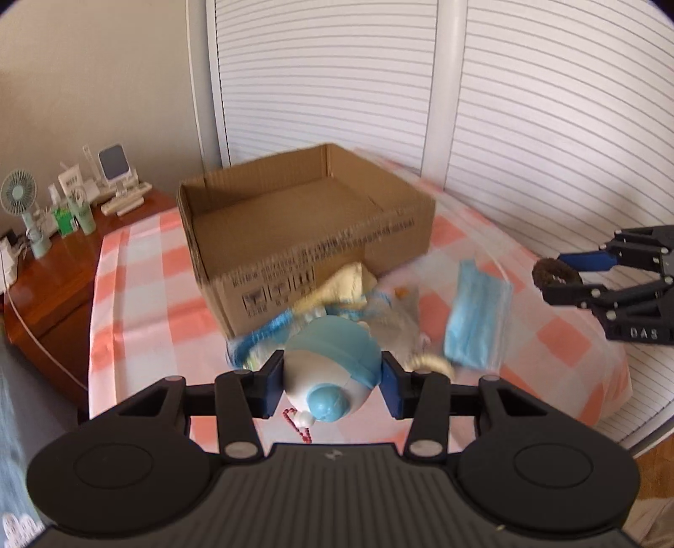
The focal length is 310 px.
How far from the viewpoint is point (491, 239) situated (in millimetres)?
405

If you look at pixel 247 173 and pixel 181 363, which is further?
pixel 247 173

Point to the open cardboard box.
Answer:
(312, 236)

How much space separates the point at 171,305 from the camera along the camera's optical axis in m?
0.318

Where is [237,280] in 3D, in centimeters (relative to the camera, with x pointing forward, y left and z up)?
(24.5, 7.8, 0.1)

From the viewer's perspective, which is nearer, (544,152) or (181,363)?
(181,363)

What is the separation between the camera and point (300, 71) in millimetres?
630

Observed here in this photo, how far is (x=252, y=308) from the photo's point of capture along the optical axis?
0.891ft

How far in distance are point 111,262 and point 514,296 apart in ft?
1.766

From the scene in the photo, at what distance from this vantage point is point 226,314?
260 mm

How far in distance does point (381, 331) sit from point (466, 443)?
0.379 ft

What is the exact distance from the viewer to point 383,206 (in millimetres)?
416

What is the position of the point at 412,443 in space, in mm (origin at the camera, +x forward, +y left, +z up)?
(63, -17, -36)

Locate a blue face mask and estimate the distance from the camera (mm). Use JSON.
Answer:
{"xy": [474, 321], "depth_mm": 255}

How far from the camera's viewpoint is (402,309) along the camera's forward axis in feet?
0.893

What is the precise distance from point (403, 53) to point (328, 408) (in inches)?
24.10

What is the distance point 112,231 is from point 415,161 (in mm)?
655

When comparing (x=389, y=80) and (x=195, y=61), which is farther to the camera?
(x=195, y=61)

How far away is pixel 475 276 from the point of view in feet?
0.868
